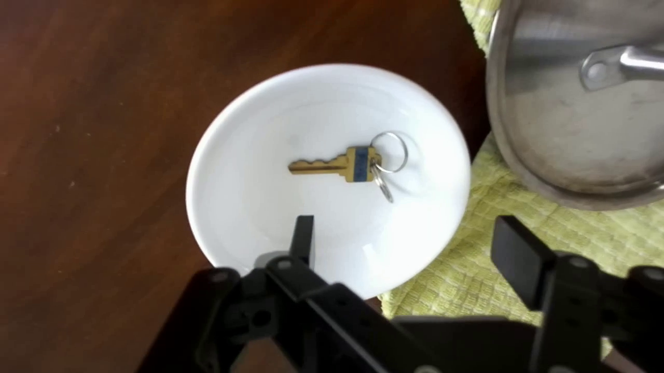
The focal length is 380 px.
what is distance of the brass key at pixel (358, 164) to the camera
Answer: 19.6 cm
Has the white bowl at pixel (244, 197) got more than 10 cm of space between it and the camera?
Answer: yes
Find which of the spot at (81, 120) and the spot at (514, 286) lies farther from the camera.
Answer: the spot at (81, 120)
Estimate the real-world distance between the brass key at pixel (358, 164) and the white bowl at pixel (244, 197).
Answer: 6.0 cm
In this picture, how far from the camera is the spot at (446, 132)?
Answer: 16.8 cm
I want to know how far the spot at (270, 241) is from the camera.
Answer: 20.9 cm
